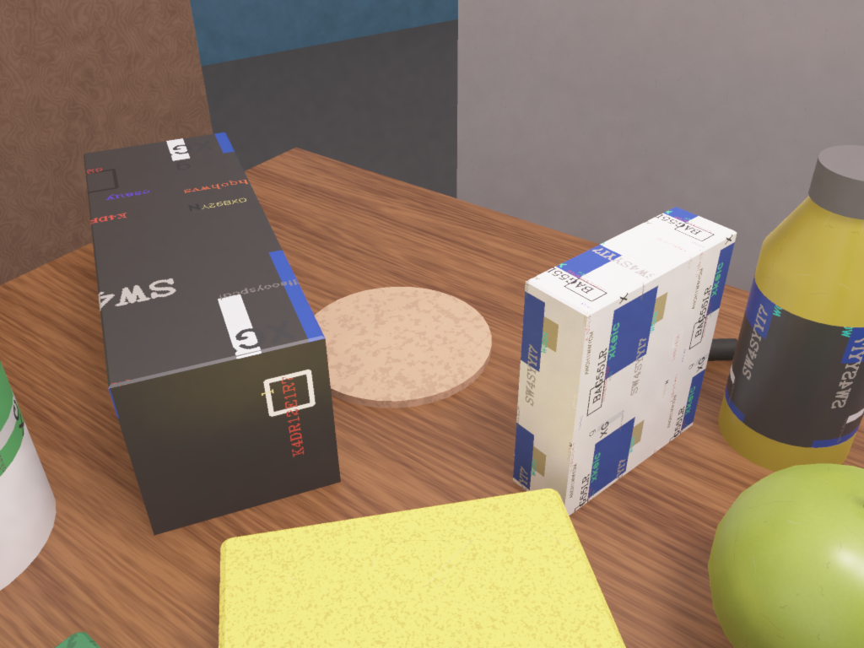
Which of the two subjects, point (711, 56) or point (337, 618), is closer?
point (337, 618)

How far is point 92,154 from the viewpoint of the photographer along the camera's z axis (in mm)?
400

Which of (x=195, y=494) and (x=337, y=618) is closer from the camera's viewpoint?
(x=337, y=618)

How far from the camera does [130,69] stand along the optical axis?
0.573 metres

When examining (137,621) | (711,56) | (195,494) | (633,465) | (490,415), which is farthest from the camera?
(711,56)

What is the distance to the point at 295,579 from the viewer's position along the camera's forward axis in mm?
247

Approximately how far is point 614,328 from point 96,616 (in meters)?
0.193

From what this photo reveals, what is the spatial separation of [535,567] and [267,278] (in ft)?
0.463

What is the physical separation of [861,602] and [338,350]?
0.237 metres

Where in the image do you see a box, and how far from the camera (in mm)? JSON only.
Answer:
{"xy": [617, 353], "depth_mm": 268}

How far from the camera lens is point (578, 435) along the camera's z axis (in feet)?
0.906

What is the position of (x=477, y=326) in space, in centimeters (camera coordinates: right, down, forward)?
(2.2, 0.1, 39.2)

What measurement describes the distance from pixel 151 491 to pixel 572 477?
0.147 meters

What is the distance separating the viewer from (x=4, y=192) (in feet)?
1.738

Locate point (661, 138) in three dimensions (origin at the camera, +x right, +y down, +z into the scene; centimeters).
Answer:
(18.1, -14.6, 64.5)

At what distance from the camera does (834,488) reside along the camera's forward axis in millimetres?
225

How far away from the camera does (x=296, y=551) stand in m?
0.256

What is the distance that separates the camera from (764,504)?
23.0 cm
